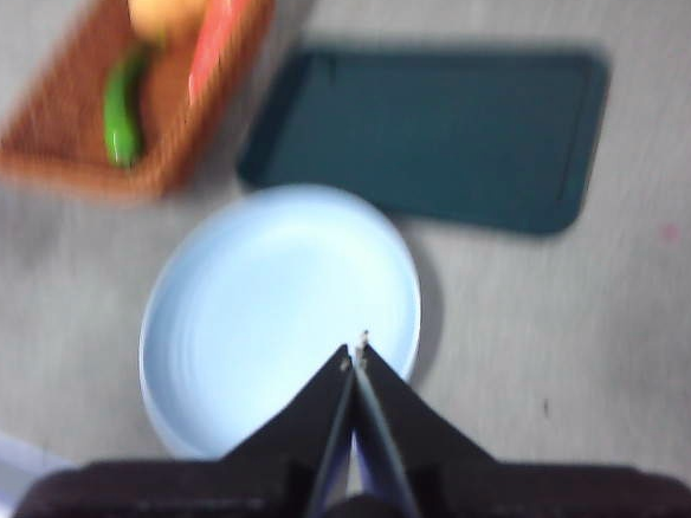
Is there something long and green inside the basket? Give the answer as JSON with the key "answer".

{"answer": "yes"}

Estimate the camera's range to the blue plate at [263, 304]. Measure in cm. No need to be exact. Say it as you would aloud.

thirty-nine centimetres

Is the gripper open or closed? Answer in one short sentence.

The gripper looks closed, with its fingertips together.

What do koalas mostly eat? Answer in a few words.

Eucalyptus leaves

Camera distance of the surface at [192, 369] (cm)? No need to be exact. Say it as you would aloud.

thirty-nine centimetres

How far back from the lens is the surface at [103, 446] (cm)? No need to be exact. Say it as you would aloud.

thirty-nine centimetres

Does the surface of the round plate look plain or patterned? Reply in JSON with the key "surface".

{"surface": "plain"}

